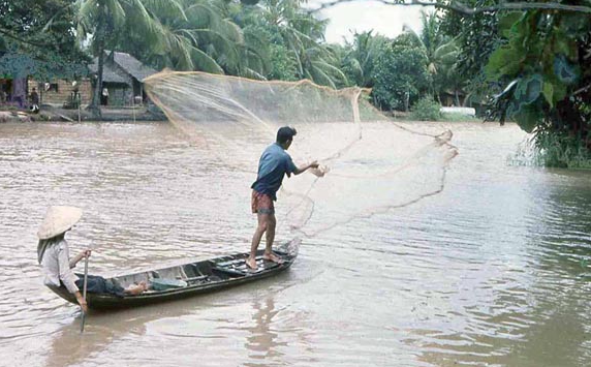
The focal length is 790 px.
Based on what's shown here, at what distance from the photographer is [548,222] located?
38.9ft

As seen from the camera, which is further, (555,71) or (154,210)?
(154,210)

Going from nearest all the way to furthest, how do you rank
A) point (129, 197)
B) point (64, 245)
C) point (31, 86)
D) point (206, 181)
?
point (64, 245) → point (129, 197) → point (206, 181) → point (31, 86)

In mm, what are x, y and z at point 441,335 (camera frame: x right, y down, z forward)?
(1167, 1212, 6283)

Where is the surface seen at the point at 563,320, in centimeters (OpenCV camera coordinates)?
(232, 119, 681)

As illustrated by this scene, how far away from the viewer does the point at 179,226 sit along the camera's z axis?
423 inches

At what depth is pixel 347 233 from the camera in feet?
34.9

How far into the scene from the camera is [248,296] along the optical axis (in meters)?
7.30

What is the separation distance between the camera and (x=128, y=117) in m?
36.4

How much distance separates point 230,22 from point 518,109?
107 feet

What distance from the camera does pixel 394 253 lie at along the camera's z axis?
370 inches

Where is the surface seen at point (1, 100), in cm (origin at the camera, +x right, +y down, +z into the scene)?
(-1313, -369, 3507)

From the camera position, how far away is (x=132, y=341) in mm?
5949

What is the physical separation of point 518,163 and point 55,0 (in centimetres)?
1873

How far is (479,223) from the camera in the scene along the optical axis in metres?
11.7

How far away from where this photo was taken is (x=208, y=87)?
320 inches

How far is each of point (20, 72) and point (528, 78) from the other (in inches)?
1254

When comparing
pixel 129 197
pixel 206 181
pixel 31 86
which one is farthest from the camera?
pixel 31 86

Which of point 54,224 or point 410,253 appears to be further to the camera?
point 410,253

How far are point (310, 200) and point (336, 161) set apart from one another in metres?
0.52

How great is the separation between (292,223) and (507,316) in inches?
109

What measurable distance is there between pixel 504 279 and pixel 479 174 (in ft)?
33.7

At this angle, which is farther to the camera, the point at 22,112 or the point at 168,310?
the point at 22,112
